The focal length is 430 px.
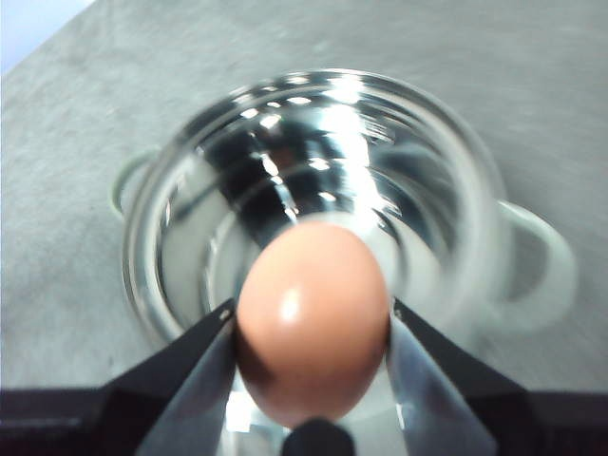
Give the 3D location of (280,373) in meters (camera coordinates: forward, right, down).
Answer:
(0.103, -0.007, 0.035)

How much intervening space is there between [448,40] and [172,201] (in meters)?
0.39

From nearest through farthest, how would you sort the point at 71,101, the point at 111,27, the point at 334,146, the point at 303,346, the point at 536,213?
the point at 303,346 → the point at 334,146 → the point at 536,213 → the point at 71,101 → the point at 111,27

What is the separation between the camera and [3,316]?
433mm

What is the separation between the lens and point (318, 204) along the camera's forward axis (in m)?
0.38

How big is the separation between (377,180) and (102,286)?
0.960 ft

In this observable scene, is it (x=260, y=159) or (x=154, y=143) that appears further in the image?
(x=154, y=143)

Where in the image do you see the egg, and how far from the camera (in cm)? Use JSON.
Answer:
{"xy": [313, 318], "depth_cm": 10.1}

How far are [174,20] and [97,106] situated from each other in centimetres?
18.4

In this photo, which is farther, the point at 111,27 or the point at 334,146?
the point at 111,27

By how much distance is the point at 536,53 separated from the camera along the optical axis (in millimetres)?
473

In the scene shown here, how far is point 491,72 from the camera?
0.47 m

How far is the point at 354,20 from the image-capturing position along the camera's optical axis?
0.56m

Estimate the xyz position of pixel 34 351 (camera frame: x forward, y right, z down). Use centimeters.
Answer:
(40.7, -26.2, 11.8)

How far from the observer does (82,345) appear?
401 mm

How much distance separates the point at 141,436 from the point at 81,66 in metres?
0.69

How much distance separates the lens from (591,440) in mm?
54

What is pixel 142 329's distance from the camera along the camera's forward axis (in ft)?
0.83
